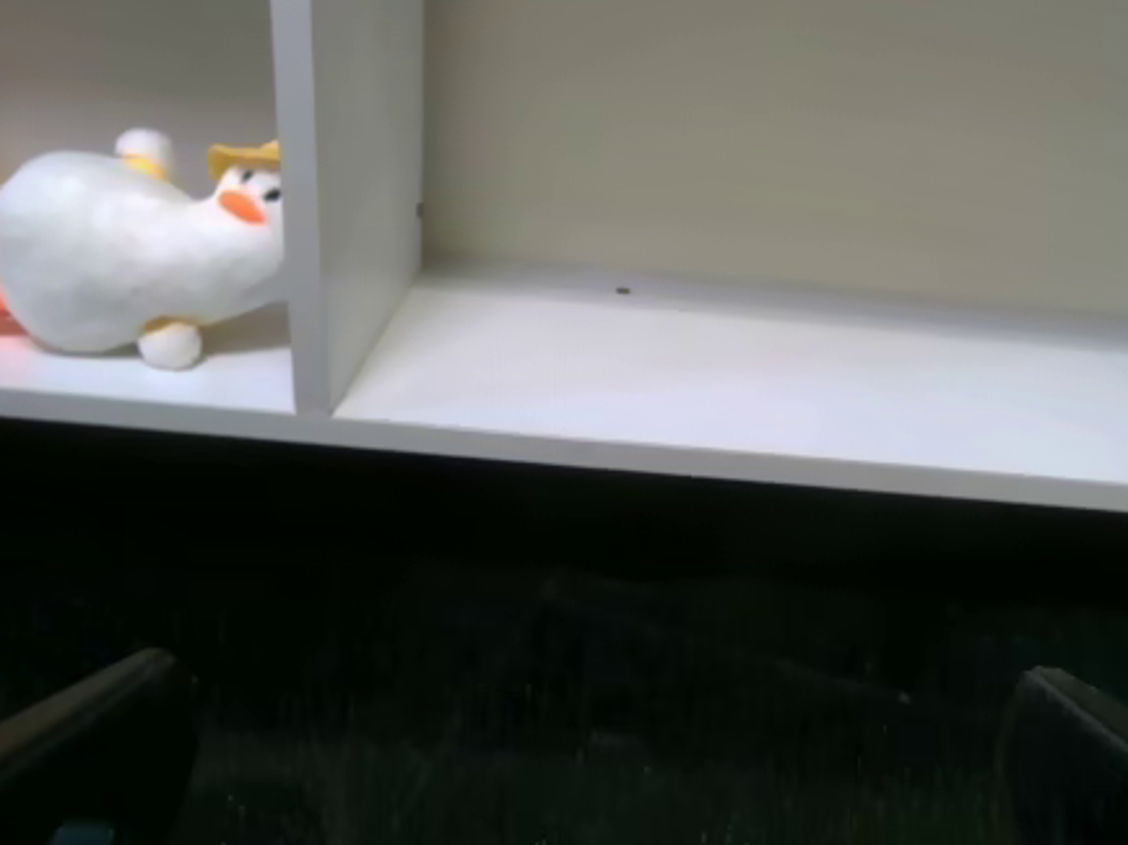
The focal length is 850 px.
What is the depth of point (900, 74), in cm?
43.6
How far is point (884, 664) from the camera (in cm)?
35.1
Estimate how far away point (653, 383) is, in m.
0.359
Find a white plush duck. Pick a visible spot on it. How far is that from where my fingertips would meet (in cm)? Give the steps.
Where the fingertips would meet: pixel (601, 673), depth ≈ 9.9 cm
White plush duck: pixel (131, 263), depth ≈ 30.2 cm
Forward = object depth − fingertip depth = 30.2 − 9.9 = 20.3 cm
Right of the fingertips ≈ -16.7 cm
Down from the fingertips ≈ -8.3 cm
Distance = √(forward² + right² + down²) = √(20.3² + (-16.7)² + (-8.3)²) = 27.6 cm
